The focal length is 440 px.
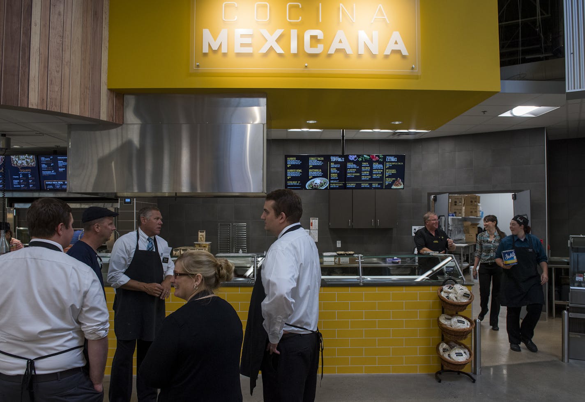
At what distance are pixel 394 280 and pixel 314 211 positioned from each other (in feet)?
17.3

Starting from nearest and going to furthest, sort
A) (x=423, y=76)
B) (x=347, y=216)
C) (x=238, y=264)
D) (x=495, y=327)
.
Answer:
(x=423, y=76), (x=238, y=264), (x=495, y=327), (x=347, y=216)

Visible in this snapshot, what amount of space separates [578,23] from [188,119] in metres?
3.72

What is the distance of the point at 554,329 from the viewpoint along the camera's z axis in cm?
645

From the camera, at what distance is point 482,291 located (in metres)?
6.51

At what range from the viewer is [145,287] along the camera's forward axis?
3361mm

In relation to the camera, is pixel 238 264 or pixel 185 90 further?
pixel 238 264

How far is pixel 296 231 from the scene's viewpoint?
257 centimetres

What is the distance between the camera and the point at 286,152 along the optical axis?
978 cm

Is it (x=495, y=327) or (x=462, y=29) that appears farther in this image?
(x=495, y=327)

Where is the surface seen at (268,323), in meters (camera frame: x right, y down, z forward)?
(-0.13, 0.65, 2.35)

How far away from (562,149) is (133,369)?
29.5 feet

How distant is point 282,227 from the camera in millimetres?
2625

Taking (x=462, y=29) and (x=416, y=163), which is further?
(x=416, y=163)

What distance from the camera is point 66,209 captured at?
2.19m

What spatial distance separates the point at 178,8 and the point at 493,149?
6.87m

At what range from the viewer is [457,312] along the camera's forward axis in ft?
13.9

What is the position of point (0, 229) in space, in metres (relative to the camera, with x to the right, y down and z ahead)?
(-3.12, 0.31, 4.73)

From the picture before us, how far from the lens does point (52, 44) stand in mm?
3262

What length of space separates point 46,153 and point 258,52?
12.1ft

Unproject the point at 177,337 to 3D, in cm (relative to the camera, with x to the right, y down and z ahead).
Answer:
(-43, 51, 165)

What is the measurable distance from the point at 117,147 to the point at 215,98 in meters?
0.98

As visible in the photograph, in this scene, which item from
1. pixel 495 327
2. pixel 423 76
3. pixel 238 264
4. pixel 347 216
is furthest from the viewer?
pixel 347 216
